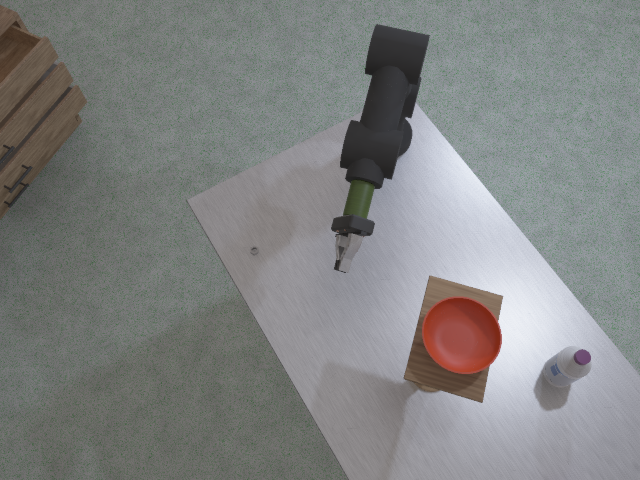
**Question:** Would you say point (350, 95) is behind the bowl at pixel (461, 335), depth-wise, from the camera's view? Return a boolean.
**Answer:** true

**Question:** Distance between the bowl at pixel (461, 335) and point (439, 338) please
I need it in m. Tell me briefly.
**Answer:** The segment joining the bowl at pixel (461, 335) and point (439, 338) has a length of 0.04 m.

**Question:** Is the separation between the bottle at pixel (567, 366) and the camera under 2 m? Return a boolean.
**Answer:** true

